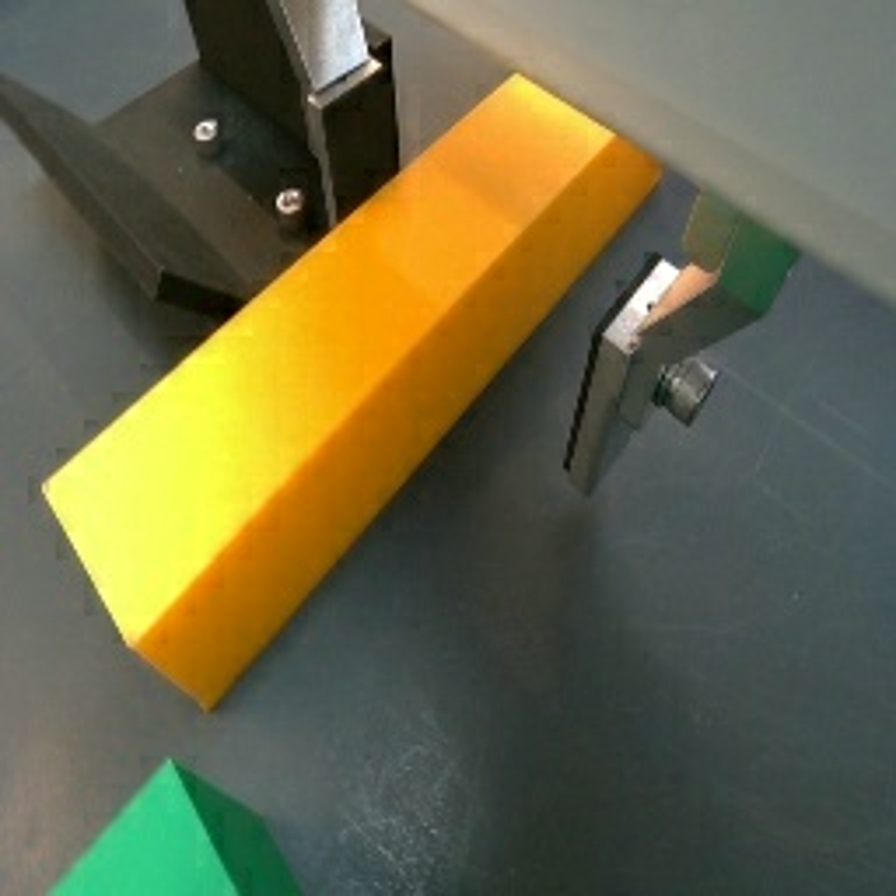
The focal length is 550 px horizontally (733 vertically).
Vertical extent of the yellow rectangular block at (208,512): 0.037 metres
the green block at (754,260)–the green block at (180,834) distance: 0.100 metres
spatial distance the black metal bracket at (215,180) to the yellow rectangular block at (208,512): 0.131 metres
